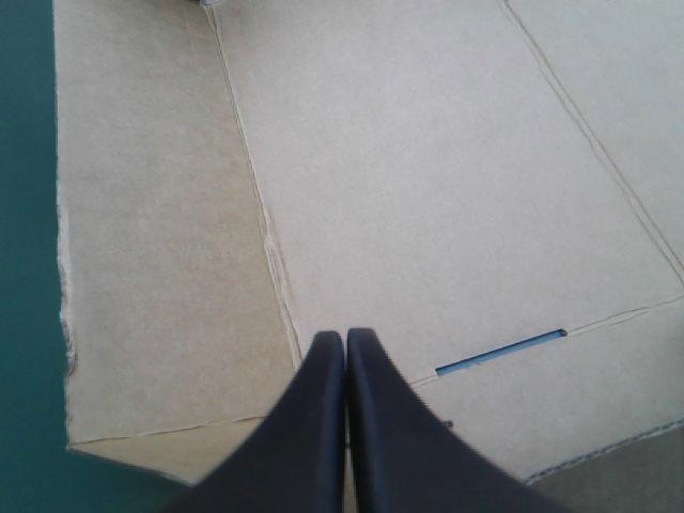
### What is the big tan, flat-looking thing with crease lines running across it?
It is a piece of creased cardboard, like a box.

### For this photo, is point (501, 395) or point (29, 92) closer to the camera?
Point (501, 395).

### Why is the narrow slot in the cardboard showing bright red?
The narrow slot shows blue, not red.

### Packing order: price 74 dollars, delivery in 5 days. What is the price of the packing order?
74 dollars

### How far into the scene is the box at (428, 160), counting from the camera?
Approx. 28.9 cm.

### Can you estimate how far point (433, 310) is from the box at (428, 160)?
Approx. 8.5 cm.

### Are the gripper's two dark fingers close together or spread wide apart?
They are close together, with only a thin gap between them.

